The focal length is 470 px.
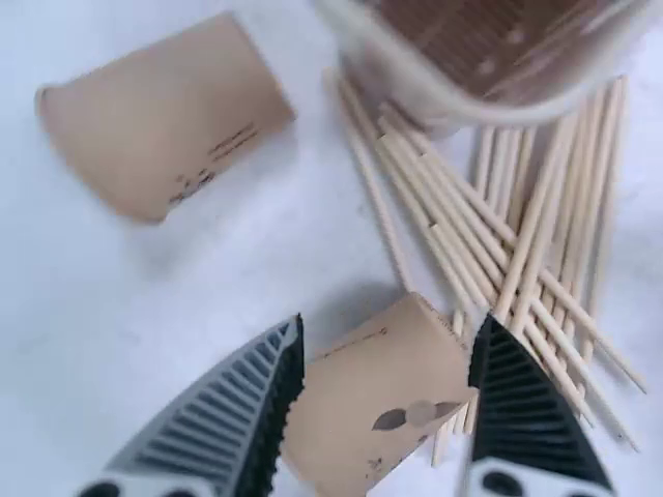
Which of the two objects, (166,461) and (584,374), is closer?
(166,461)

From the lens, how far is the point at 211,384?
0.331ft

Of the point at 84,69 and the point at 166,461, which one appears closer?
the point at 166,461

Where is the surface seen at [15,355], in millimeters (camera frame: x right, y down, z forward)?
(-199, 66, 293)

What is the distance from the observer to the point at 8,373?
296 millimetres

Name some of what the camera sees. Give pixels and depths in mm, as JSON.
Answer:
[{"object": "wooden chopsticks", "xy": [518, 238], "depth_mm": 235}]

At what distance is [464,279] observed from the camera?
242mm

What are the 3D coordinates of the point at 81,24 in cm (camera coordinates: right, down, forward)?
(-13.2, -11.9, 24.7)

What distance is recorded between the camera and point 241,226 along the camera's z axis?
25.4cm

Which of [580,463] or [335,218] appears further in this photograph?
[335,218]

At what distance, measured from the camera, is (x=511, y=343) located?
0.11 meters

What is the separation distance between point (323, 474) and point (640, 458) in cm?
18.3

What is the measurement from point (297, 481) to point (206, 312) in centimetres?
11.8

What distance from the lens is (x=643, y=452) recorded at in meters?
0.25

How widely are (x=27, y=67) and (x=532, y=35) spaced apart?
0.26 m

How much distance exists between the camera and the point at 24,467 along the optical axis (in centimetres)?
30.9

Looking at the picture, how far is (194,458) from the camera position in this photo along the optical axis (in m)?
0.08

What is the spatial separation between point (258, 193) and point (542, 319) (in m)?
0.16
